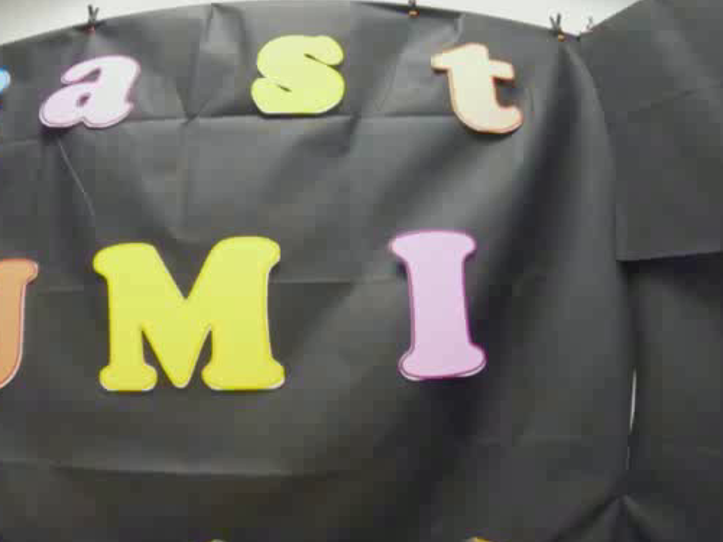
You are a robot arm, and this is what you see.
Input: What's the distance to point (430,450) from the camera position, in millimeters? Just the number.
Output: 798
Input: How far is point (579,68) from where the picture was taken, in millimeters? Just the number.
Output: 1112
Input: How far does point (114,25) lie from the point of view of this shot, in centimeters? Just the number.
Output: 101
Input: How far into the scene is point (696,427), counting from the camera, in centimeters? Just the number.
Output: 67
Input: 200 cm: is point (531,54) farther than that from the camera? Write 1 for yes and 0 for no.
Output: 0
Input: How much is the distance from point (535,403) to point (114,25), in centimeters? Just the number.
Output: 156
